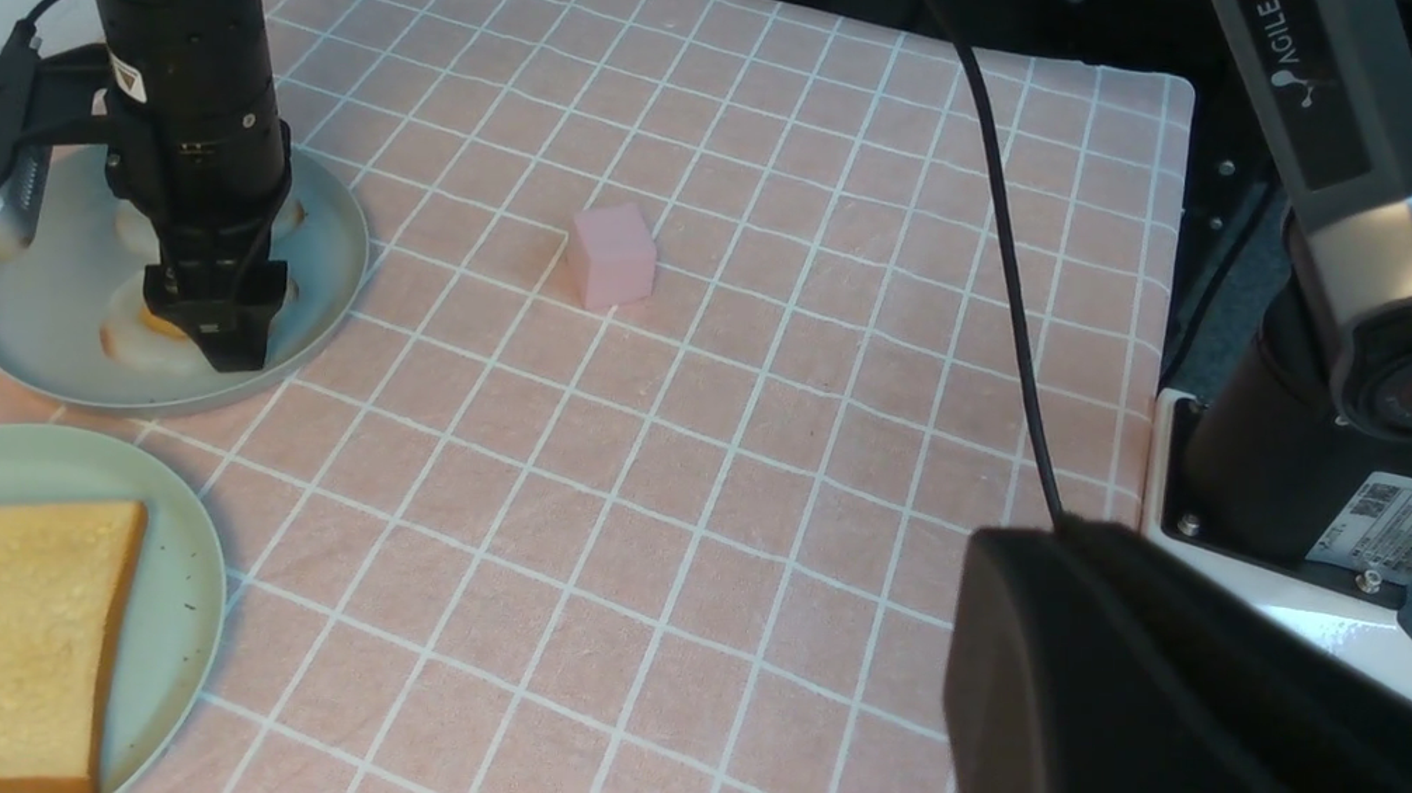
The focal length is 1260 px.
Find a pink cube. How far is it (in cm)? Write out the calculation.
Location: (612, 257)
Edge pixels: (599, 210), (624, 302)
Apparent size = sqrt((624 - 599)^2 + (302 - 210)^2) = 95 px
Real size: about 4.9 cm
Depth = focal length * real size / apparent size = 1260 * 4.9 / 95 = 65.0 cm
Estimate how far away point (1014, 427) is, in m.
0.616
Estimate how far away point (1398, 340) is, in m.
0.404
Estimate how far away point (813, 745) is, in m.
0.494
